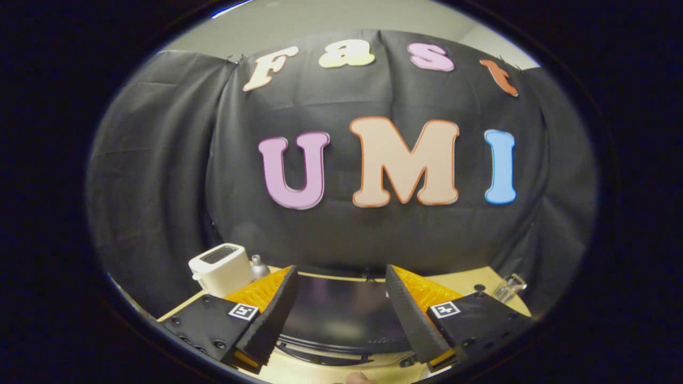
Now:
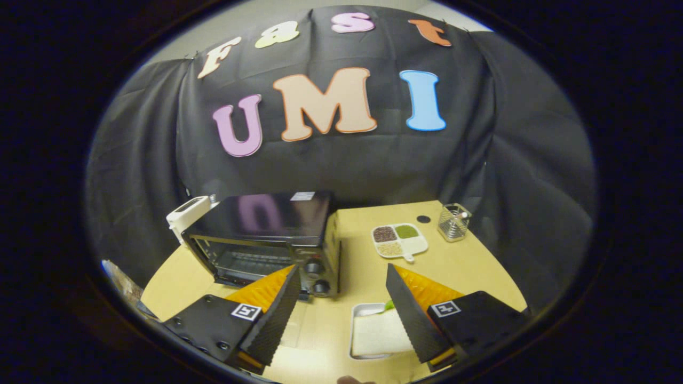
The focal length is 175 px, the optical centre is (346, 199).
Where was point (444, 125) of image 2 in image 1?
[514, 196]
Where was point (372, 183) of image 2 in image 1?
[439, 256]
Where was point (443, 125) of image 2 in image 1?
[513, 196]
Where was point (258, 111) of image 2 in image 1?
[323, 157]
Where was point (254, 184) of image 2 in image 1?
[303, 242]
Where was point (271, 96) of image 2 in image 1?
[343, 140]
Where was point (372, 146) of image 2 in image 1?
[448, 219]
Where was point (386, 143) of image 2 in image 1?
[462, 217]
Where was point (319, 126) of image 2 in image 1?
[400, 193]
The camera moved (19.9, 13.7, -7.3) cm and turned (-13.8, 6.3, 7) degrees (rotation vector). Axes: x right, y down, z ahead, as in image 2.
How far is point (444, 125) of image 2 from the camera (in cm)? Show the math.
In image 1: (514, 196)
Lens distortion: too large to triangulate
Estimated depth: about 57.9 cm
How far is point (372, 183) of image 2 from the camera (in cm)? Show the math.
In image 1: (439, 256)
Lens distortion: too large to triangulate
Estimated depth: about 71.3 cm
